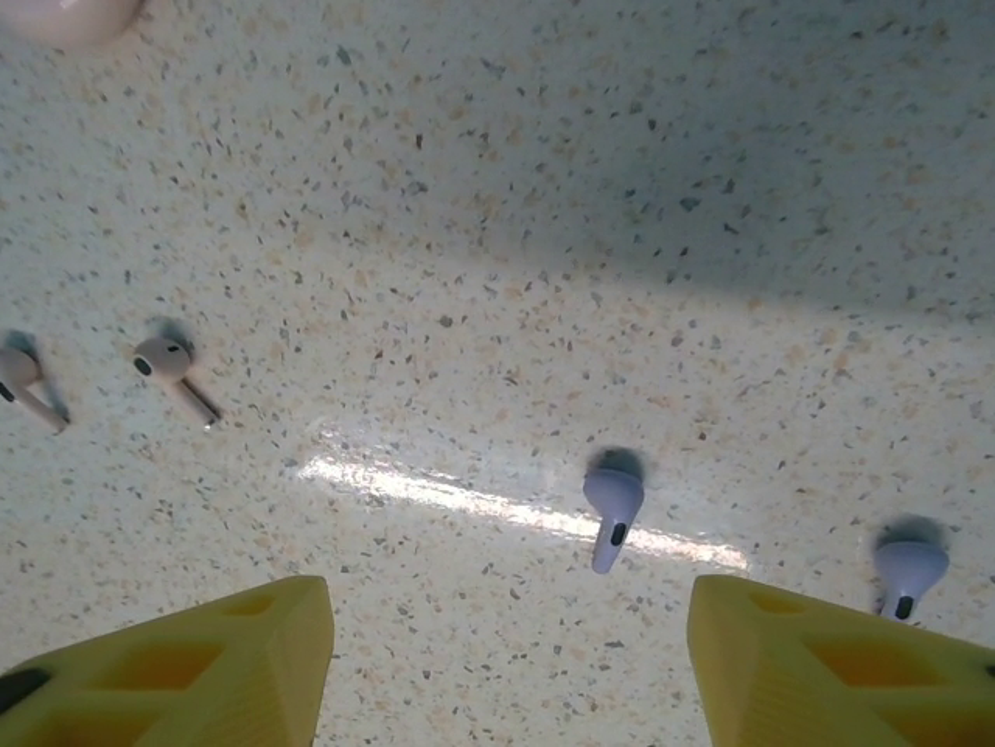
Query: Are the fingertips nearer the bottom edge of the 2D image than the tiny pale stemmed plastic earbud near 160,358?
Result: yes
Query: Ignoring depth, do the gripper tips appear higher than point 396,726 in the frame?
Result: yes
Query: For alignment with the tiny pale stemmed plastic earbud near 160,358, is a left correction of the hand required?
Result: yes
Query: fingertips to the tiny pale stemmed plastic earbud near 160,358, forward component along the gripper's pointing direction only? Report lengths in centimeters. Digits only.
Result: 10
